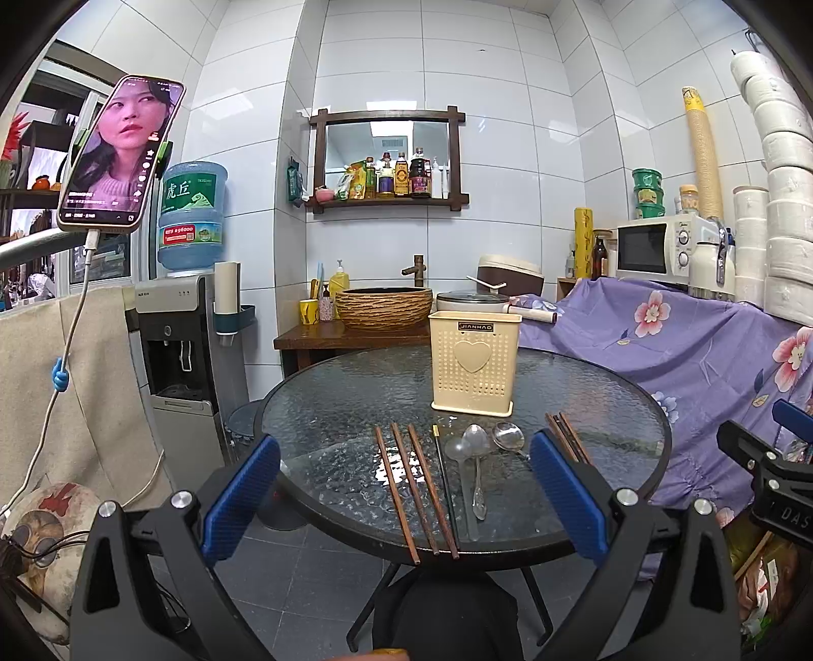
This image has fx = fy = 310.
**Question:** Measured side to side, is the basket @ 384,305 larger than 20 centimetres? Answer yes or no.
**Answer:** No

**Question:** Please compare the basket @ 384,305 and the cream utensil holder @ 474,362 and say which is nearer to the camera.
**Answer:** cream utensil holder

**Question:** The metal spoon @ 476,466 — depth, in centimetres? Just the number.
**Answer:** 35.5

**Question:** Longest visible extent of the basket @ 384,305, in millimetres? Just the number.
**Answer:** 363

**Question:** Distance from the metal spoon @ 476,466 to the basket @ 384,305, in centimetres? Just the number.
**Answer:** 80.3

